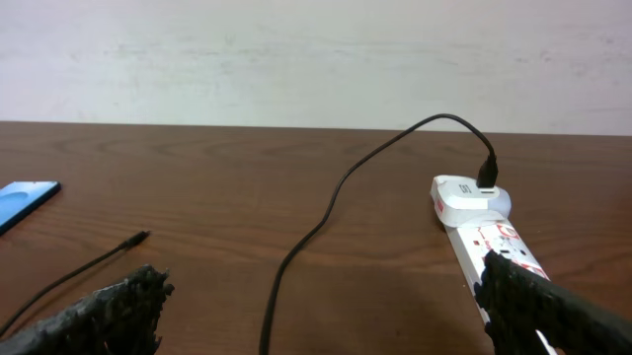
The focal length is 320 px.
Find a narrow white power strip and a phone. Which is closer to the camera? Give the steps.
Narrow white power strip: at (472, 208), depth ≈ 31.4 cm
Phone: at (25, 195), depth ≈ 42.4 cm
Comparison: 31.4 < 42.4
Closer: narrow white power strip
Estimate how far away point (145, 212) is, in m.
0.404
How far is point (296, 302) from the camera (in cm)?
28.5
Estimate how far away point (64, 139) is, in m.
0.604
